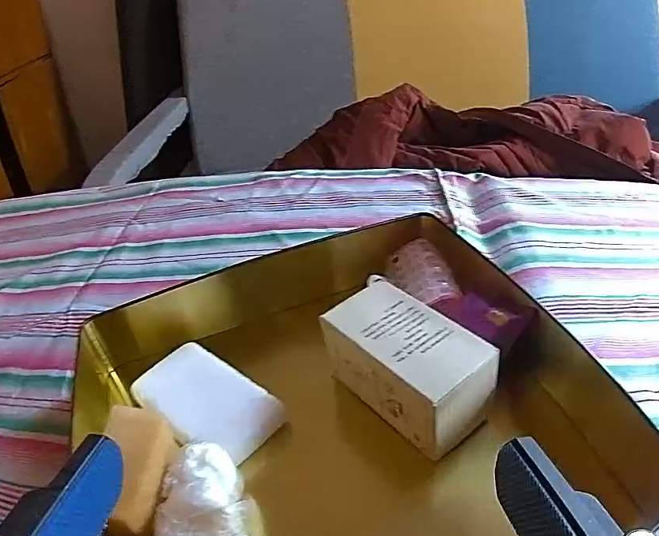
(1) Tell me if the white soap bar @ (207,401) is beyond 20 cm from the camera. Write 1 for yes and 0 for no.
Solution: 1
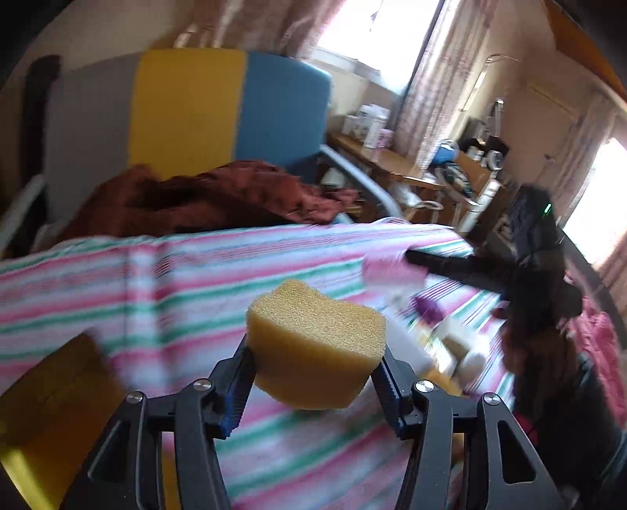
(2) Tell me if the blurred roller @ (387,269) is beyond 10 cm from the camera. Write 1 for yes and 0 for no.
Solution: 1
